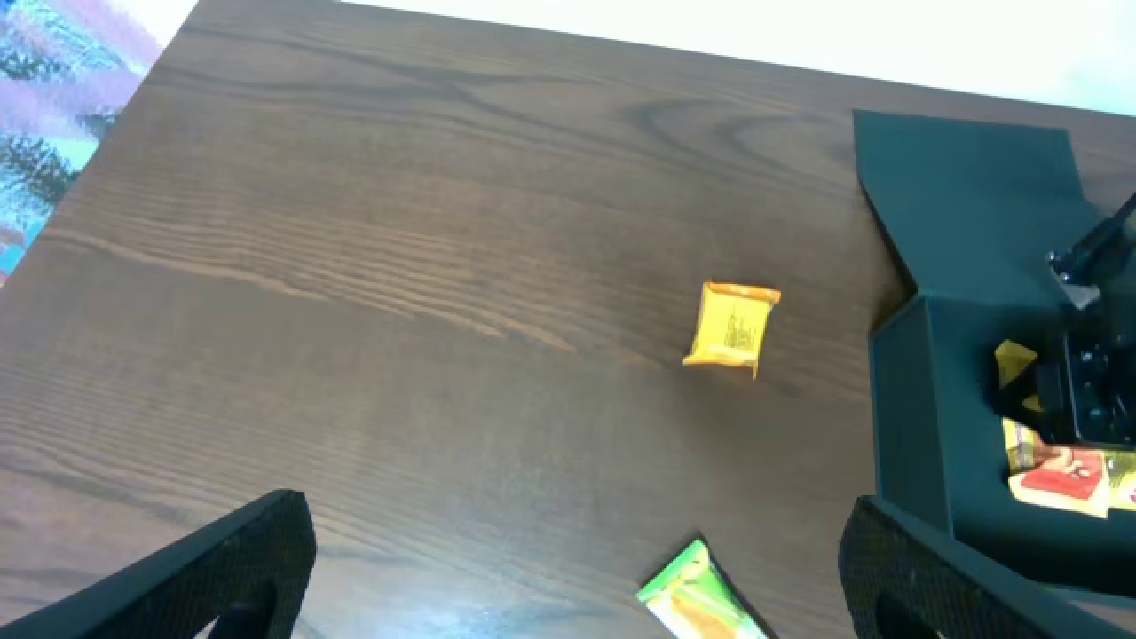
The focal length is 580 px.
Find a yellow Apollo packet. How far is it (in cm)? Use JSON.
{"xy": [735, 304], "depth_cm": 45.7}
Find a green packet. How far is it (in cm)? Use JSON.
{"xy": [687, 595], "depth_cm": 38.2}
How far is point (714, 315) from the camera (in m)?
0.455
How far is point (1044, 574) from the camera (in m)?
0.397
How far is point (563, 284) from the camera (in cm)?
49.5
